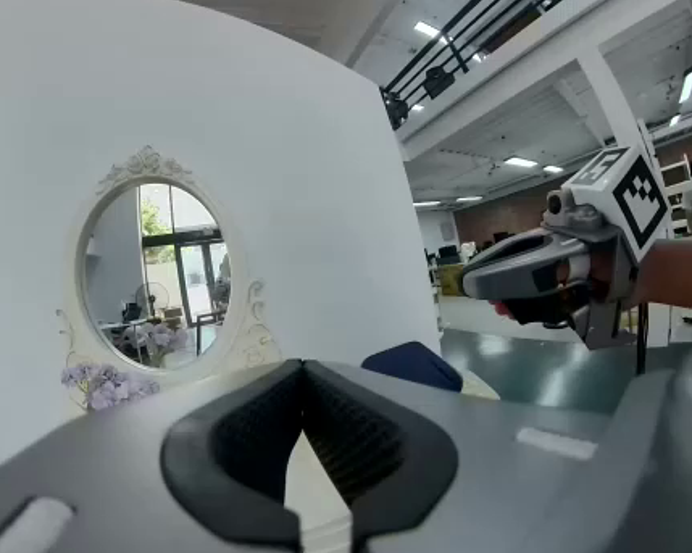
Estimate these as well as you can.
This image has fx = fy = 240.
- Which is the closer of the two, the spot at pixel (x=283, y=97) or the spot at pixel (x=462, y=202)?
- Between the spot at pixel (x=283, y=97) and the spot at pixel (x=462, y=202), the lens is nearest to the spot at pixel (x=283, y=97).
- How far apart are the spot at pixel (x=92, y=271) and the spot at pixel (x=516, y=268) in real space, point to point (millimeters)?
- The spot at pixel (x=92, y=271) and the spot at pixel (x=516, y=268) are 913 mm apart.
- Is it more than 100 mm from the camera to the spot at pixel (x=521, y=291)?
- yes
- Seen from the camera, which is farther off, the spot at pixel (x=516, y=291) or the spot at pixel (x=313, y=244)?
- Between the spot at pixel (x=313, y=244) and the spot at pixel (x=516, y=291), the one that lies farther from the camera is the spot at pixel (x=313, y=244).
